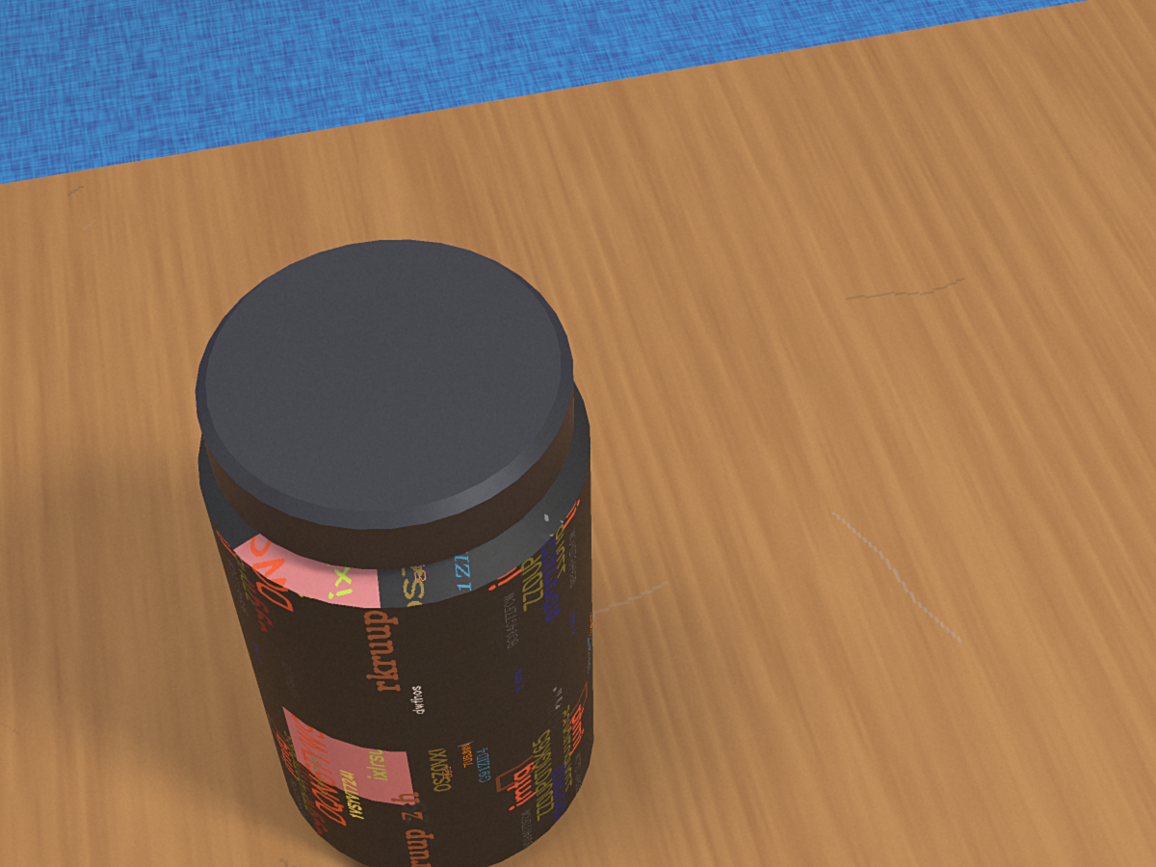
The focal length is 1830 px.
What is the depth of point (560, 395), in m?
0.295
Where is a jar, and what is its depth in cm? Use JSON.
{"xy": [407, 545], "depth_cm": 28.5}
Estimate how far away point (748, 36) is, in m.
1.513
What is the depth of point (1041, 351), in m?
0.465
